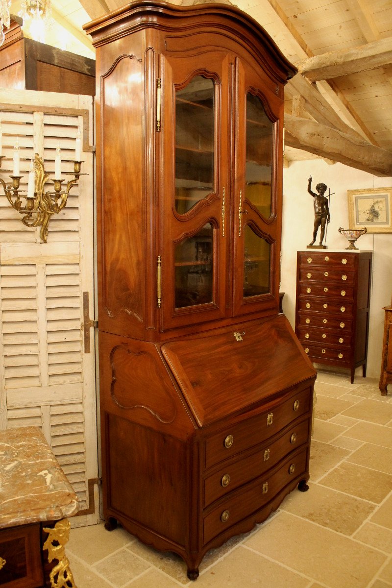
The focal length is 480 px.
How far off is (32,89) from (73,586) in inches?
78.1

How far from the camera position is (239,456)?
2.15m

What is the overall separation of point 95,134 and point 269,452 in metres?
1.72

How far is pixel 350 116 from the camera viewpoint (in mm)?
4645

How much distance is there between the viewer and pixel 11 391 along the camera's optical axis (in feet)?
7.21

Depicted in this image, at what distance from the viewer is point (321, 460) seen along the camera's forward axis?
10.3ft

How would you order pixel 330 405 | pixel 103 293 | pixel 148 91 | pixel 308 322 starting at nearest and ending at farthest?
pixel 148 91
pixel 103 293
pixel 330 405
pixel 308 322

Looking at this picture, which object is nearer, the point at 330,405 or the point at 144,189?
the point at 144,189

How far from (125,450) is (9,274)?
37.5 inches

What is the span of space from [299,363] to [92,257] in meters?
1.25

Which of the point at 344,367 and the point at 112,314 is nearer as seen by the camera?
the point at 112,314

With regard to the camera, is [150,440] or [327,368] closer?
[150,440]

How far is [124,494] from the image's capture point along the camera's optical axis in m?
2.22

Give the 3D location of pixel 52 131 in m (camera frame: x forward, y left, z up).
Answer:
(2.14, 0.64, 0.72)

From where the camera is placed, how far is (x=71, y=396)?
7.52ft

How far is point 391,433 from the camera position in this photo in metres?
3.61

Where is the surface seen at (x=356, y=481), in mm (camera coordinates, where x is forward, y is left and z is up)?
(2879, -962, -1124)

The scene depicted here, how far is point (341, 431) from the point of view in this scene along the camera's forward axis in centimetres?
364

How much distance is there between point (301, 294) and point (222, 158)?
3.10m

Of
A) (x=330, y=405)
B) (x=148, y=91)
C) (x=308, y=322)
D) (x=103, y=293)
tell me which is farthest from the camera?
(x=308, y=322)

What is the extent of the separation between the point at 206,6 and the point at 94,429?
1961mm

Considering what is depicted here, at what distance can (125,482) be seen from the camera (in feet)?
7.26

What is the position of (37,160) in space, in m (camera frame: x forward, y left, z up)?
(2.07, 0.68, 0.57)
